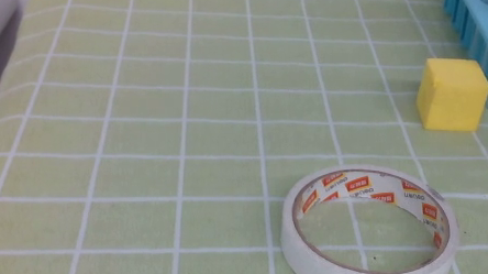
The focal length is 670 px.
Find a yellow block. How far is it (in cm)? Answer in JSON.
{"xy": [453, 92], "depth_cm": 47.8}
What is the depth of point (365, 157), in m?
0.463
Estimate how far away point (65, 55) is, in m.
0.527
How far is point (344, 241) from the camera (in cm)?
39.0
